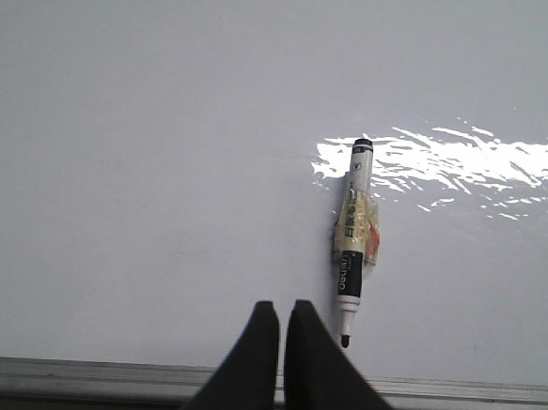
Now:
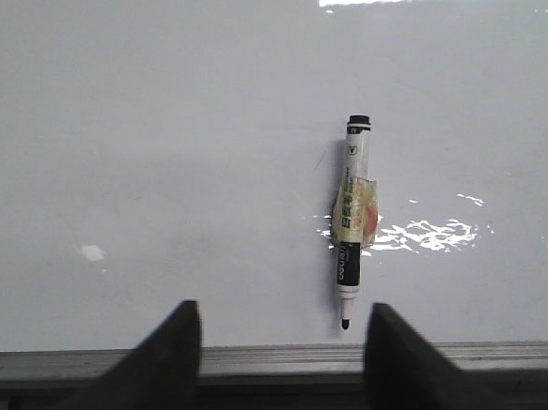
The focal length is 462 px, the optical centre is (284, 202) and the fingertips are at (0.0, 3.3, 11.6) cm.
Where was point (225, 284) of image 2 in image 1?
[220, 296]
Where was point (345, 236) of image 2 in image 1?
[348, 245]
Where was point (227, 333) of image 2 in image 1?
[214, 352]
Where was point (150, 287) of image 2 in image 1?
[139, 294]
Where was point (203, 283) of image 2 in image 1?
[197, 293]
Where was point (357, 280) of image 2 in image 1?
[359, 292]
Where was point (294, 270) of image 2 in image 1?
[292, 288]
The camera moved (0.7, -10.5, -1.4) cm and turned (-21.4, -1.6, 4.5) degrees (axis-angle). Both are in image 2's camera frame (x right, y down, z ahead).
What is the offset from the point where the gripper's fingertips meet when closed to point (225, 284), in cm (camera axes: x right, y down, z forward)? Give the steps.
Match in image 1: (220, 296)
Lens distortion: small
Corrected for the turn = (220, 296) rotated by (21.4, 1.6, -4.5) degrees = (234, 126)
Parallax in y = 126 - 284 = -158 px
Pixels from centre = 126 - 202 = -76 px
Depth = (focal length * move down - pixels from centre * move ahead) / parallax = (462 * (-10.5) - (-76) * (-1.4)) / (-158) = (-4851 - 106.4) / (-158) = -4957.4 / (-158) = 31.4 cm
Right of the camera = (x - centre x) * depth / focal length = (225 - 284) * 31.4 / 462 = -4.0 cm
Down from the camera = (y - centre y) * depth / focal length = (284 - 202) * 31.4 / 462 = 5.6 cm
Offset = (right, down, depth) - fingertips = (-4.0, 5.6, 31.4) - (0.0, 3.3, 11.6) = (-4.0, 2.3, 19.8) cm
Between the fingers? no
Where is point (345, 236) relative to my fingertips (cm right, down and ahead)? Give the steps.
Match in image 1: (348, 245)
Lens distortion: small
Corrected for the turn = (348, 245) rotated by (21.4, 1.6, -4.5) degrees = (360, 63)
Parallax in y = 63 - 236 = -173 px
Pixels from centre = 63 - 202 = -139 px
Depth = (focal length * move down - pixels from centre * move ahead) / parallax = (462 * (-10.5) - (-139) * (-1.4)) / (-173) = (-4851 - 194.6) / (-173) = -5045.6 / (-173) = 29.2 cm
Right of the camera = (x - centre x) * depth / focal length = (345 - 284) * 29.2 / 462 = 3.9 cm
Down from the camera = (y - centre y) * depth / focal length = (236 - 202) * 29.2 / 462 = 2.1 cm
Offset = (right, down, depth) - fingertips = (3.9, 2.1, 29.2) - (0.0, 3.3, 11.6) = (3.9, -1.2, 17.6) cm
Between the fingers? no
